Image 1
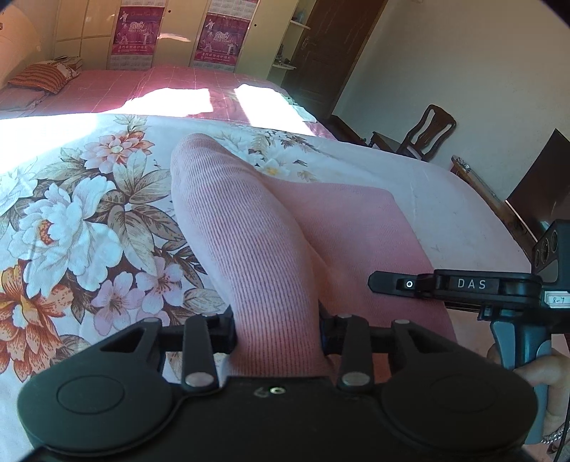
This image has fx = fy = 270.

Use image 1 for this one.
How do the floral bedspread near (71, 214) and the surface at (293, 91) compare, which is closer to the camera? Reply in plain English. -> The floral bedspread near (71, 214) is closer to the camera.
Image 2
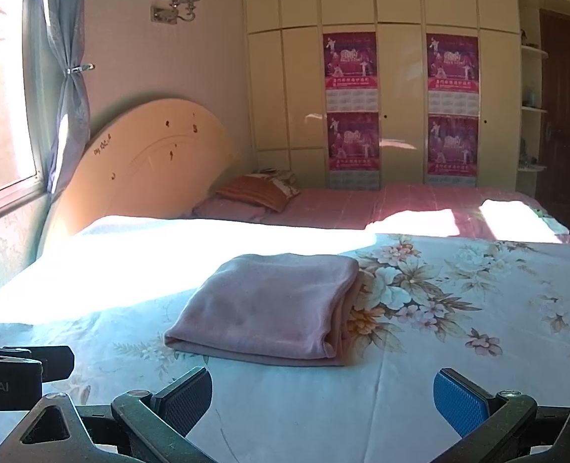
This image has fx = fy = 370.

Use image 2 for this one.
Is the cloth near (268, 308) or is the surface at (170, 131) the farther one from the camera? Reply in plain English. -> Probably the surface at (170, 131).
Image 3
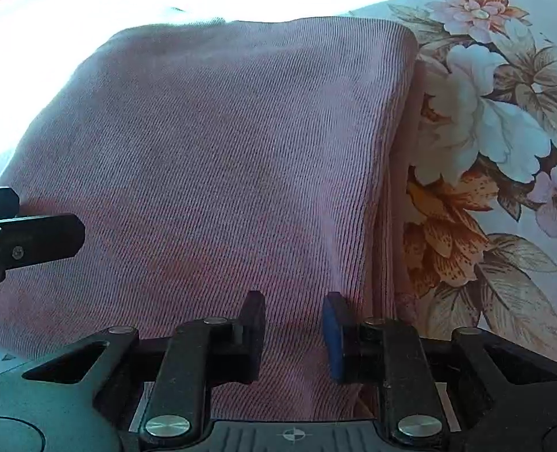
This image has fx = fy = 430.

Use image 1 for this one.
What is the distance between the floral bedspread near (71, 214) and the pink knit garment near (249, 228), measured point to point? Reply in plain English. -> 0.19 m or so.
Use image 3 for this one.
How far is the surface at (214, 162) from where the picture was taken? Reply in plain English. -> It's 0.20 m away.
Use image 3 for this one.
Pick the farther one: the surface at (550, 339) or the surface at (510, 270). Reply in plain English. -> The surface at (510, 270) is deeper.
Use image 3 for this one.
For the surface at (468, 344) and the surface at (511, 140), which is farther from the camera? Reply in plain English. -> The farther one is the surface at (511, 140).
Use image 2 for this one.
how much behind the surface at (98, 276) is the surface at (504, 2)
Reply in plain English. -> 1.29 m more distance.
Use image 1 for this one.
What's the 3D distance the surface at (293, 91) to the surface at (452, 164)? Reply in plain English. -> Roughly 1.91 m in a straight line.
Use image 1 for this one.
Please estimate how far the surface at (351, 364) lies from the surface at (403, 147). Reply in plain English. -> 2.66 m or so.
